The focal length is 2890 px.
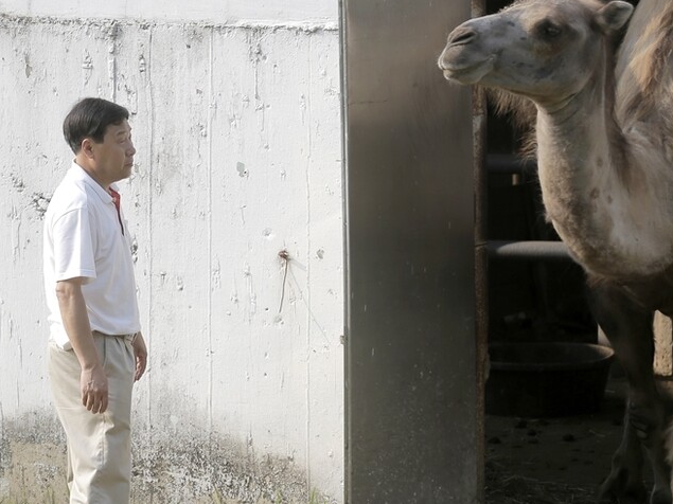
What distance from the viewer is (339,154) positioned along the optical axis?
428 inches

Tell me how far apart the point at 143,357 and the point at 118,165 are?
913mm

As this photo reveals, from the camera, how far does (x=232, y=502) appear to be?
1132 centimetres

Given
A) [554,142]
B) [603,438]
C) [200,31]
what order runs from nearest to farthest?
[554,142] → [200,31] → [603,438]

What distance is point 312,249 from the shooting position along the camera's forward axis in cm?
1097

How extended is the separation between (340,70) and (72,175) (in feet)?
3.28

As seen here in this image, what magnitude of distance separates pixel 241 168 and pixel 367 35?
1526 mm

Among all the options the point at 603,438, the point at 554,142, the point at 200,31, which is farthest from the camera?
the point at 603,438

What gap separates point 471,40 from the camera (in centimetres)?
886

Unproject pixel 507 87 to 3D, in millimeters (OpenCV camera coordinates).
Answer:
(537, -519, 9119)

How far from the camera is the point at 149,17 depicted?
37.5 feet

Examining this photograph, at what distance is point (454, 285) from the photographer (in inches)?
412

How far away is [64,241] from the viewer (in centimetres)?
918

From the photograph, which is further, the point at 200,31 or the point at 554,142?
the point at 200,31

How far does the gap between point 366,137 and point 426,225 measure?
53cm

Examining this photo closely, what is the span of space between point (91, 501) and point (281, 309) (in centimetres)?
192

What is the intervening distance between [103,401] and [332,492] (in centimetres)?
206

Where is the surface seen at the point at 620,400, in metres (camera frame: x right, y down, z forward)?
(1.70, 0.89, 17.37)

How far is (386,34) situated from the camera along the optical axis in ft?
32.4

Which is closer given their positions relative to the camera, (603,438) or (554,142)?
(554,142)

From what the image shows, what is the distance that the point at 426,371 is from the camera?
10357mm

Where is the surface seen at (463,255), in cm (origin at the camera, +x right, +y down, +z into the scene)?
(46, 1, 1047)
